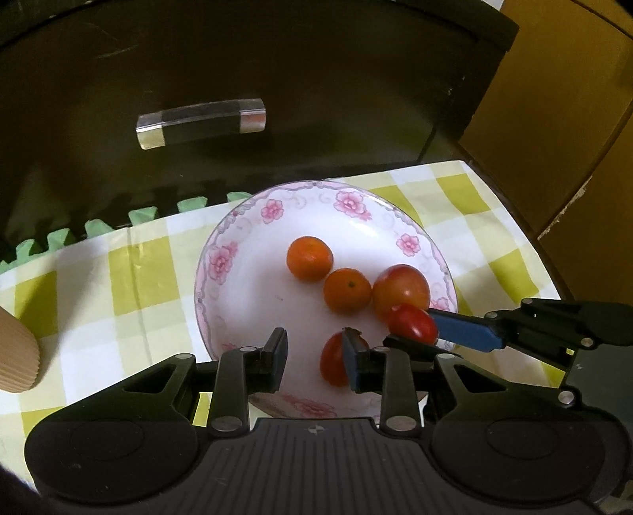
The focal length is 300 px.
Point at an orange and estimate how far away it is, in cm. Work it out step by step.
Location: (308, 258)
Endpoints: (292, 242), (325, 275)
Size in pixels = √((325 - 292)² + (275 - 242)²) = 47 px
Real size ≈ 3.2 cm
Distance = focal length × real size / size in pixels = 300 × 3.2 / 47 = 20.4 cm
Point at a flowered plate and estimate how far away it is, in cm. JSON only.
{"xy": [247, 292], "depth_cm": 19.8}
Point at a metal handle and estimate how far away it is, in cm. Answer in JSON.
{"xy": [227, 117], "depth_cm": 17.1}
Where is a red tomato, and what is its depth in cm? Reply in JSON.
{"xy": [332, 369], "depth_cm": 16.8}
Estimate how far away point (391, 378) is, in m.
0.082
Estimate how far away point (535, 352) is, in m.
0.120
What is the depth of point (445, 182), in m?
0.304
